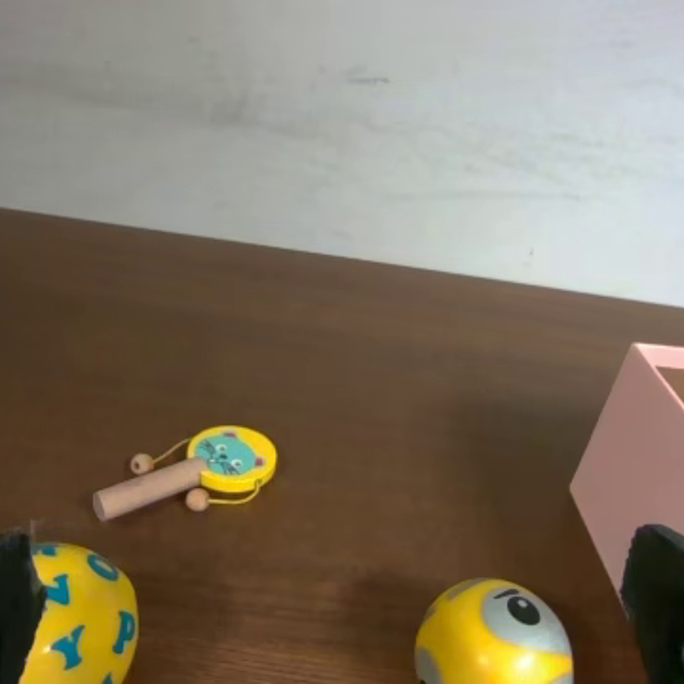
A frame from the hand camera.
Reading this photo left to right like a line of text, which comes first, the wooden handle or the yellow one-eyed egg at pixel x=491, y=637? Format: JSON
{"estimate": "the wooden handle"}

In standard pixel coordinates, does the yellow one-eyed egg at pixel x=491, y=637 have a larger x-coordinate than the wooden handle? Format: JSON
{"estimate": "yes"}

To crop the yellow one-eyed egg at pixel x=491, y=637 out of the photo while keeping the wooden handle, which edge should you trim from: bottom or top? Format: JSON
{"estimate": "bottom"}

